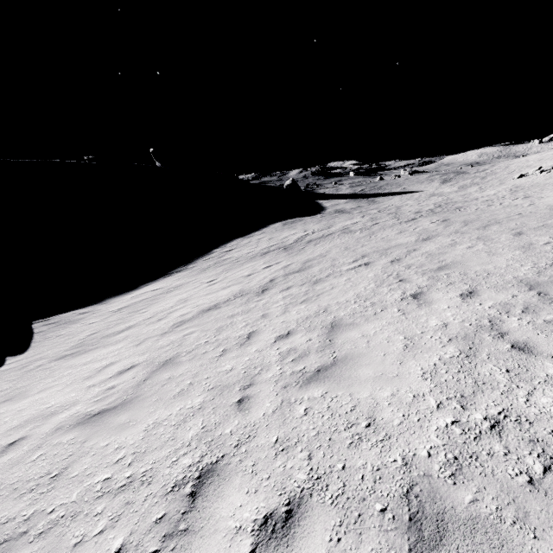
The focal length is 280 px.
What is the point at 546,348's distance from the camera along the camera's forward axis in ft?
12.5

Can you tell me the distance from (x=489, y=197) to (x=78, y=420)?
90.2 ft

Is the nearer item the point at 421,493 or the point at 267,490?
the point at 421,493

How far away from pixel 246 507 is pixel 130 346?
7637 millimetres

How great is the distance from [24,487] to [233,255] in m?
19.2

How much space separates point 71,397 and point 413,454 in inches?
274

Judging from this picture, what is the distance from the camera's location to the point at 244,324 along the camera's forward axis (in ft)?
26.5

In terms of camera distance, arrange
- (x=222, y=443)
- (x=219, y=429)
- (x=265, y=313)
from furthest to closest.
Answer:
(x=265, y=313), (x=219, y=429), (x=222, y=443)

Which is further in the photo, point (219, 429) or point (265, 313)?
point (265, 313)

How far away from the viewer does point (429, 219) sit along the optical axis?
54.3 feet

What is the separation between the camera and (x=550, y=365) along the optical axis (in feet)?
11.4

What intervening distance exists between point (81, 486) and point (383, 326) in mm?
5354

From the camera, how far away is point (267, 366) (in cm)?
532

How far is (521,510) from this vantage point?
2.10 metres

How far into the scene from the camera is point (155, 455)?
3.64 m

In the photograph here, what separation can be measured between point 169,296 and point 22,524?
12362mm

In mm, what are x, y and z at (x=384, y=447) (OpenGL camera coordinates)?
(1138, -1805, -2924)

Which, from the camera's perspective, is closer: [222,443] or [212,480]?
[212,480]

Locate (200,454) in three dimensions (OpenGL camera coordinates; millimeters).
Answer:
(-969, -2249, -3502)

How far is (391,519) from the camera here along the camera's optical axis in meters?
2.25

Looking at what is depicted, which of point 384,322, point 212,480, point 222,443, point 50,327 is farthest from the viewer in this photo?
point 50,327

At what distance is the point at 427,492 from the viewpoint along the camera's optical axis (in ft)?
7.81

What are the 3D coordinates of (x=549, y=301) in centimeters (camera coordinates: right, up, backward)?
(491, -46, -498)
